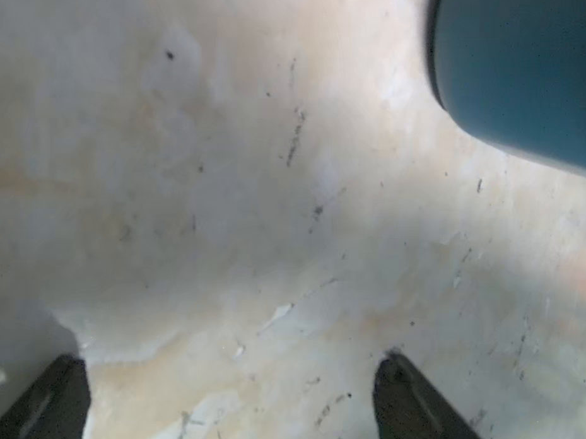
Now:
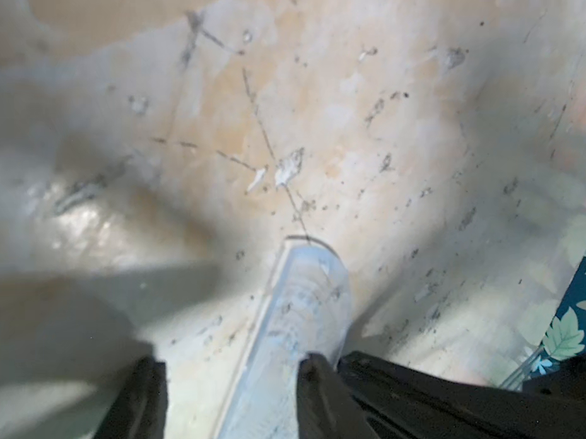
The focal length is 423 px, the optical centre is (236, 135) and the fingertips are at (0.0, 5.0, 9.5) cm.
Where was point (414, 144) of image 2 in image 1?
[363, 424]
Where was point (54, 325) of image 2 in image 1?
out of view
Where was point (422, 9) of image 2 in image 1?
[355, 339]
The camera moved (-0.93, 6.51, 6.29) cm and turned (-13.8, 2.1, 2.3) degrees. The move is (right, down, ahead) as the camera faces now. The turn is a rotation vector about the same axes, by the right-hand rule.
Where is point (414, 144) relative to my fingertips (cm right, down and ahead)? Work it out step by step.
Match in image 1: (363, 424)
Lens distortion: small, but non-square pixels can throw off triangulation
Estimated depth: about 14.4 cm
Right of the camera = (x - centre x) * depth / focal length = (414 - 236) * 14.4 / 423 = 6.1 cm
Down from the camera = (y - centre y) * depth / focal length = (144 - 135) * 14.4 / 423 = 0.3 cm
From the fingertips = (right, down, depth) - fingertips = (6.1, 0.3, 14.4) - (0.0, 5.0, 9.5) = (6.1, -4.7, 4.9) cm
Would the fingertips close on that exact spot? no
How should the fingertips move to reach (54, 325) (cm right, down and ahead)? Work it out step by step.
Match in image 1: out of view, so can't triangulate
Estimated depth: about 7.7 cm
Right of the camera: about -3.3 cm
Down from the camera: about 3.2 cm
From the fingertips = (right, down, depth) - fingertips = (-3.3, 3.2, 7.7) - (0.0, 5.0, 9.5) = (-3.3, -1.8, -1.8) cm
Would the fingertips close on that exact spot? no
